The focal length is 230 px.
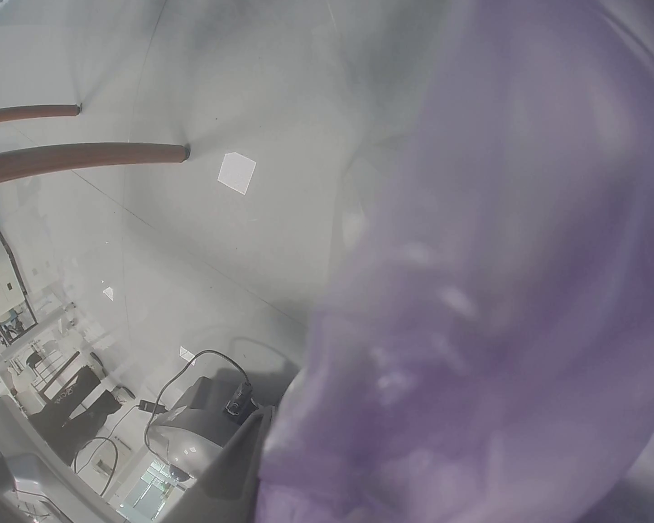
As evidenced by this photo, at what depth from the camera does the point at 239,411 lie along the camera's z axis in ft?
1.186

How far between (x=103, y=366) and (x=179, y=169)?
1.338 meters

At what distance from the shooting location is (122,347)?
0.653 m

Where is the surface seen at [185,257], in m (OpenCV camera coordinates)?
(-0.267, -0.012, 0.395)

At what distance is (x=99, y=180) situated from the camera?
1.209 feet

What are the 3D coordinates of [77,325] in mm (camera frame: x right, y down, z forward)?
(-1268, 299, 754)

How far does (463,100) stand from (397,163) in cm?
10.2

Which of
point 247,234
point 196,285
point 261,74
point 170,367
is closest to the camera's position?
point 261,74

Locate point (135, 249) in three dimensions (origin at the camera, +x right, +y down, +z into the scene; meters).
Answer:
(-0.426, -0.039, 0.421)

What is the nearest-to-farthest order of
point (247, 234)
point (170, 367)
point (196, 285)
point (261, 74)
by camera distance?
point (261, 74) < point (247, 234) < point (196, 285) < point (170, 367)

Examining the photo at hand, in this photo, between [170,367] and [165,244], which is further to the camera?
[170,367]

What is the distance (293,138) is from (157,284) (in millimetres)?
431

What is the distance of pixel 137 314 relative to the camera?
0.521 meters

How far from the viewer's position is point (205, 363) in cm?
51.3

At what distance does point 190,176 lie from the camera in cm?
32.7

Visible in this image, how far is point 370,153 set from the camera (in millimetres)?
271

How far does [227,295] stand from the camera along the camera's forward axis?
0.406 meters

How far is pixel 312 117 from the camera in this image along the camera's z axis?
0.267 meters

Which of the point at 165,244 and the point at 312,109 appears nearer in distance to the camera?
the point at 312,109

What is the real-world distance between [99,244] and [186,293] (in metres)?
0.333

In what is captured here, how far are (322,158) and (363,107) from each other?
78 mm

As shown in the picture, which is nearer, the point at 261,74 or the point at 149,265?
the point at 261,74

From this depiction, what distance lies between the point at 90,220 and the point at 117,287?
205mm
